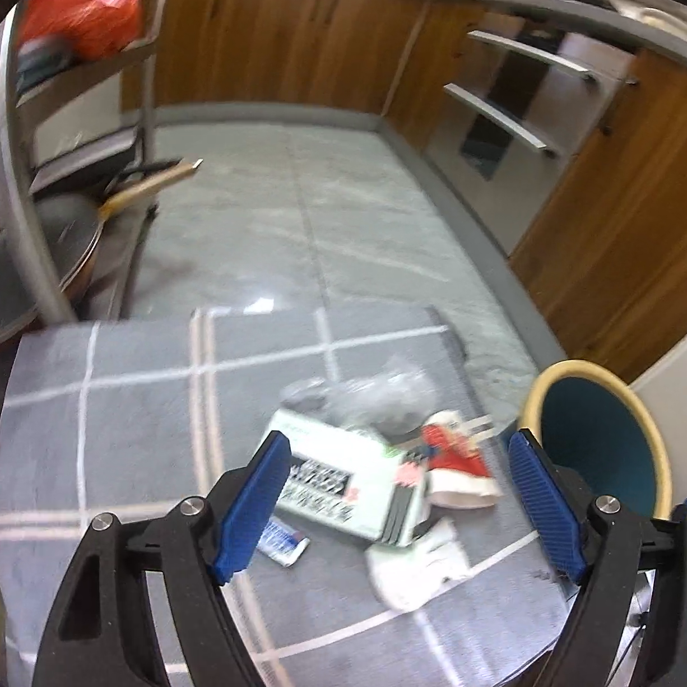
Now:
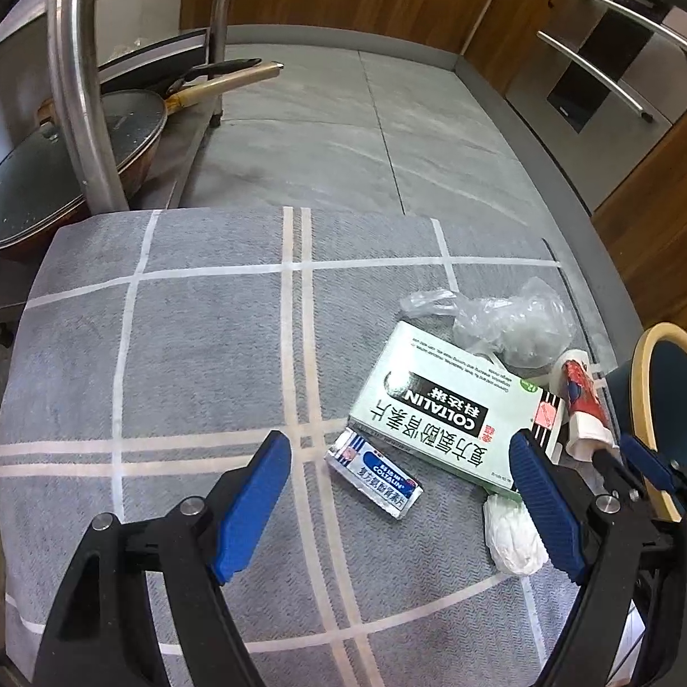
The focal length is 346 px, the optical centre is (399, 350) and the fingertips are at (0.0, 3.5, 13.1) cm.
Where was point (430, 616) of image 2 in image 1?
[334, 644]
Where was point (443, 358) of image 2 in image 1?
[312, 437]
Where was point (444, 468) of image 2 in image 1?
[322, 524]
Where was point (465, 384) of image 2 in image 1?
[332, 456]
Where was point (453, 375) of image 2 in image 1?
[320, 449]
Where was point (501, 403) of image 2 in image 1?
[365, 468]
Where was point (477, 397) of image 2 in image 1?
[343, 465]
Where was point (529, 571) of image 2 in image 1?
[417, 608]
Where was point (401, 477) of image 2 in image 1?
[289, 532]
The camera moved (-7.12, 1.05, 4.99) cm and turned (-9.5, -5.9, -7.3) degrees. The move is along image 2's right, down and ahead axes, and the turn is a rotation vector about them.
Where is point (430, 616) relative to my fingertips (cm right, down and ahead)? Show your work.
In image 1: (334, 644)
Lens distortion: too large to triangulate
Estimated depth ≈ 16.3 cm
Right of the camera ≈ 1.9 cm
Down from the camera ≈ 16.2 cm
Offset = (right, down, depth) − fingertips = (1.9, 16.2, 16.3) − (0.0, 3.5, 13.1) = (1.9, 12.7, 3.2) cm
Would the fingertips close on that exact spot? no
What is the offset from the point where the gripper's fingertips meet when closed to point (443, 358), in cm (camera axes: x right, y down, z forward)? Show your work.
In image 1: (312, 437)
Lens distortion: small
Without the rotation = (312, 437) rotated by (9.5, 5.9, 7.3) degrees = (344, 368)
Shift in x = 344 − 443 = -99 px
Pixels from centre = 344 − 399 = -55 px
Depth = (focal length × move right − pixels from centre × move ahead) ÷ shift = (346 × (-7.12) − (-55) × 4.99) ÷ (-99) = (-2463.52 − (-274.45)) ÷ (-99) = -2189.07 ÷ (-99) = 22.1 cm
Right of the camera = (x − centre x) × depth ÷ focal length = (443 − 399) × 22.1 ÷ 346 = 2.8 cm
Down from the camera = (y − centre y) × depth ÷ focal length = (358 − 350) × 22.1 ÷ 346 = 0.5 cm
Offset = (right, down, depth) − fingertips = (2.8, 0.5, 22.1) − (0.0, 3.5, 13.1) = (2.8, -3.0, 9.0) cm
Would the fingertips close on that exact spot? no
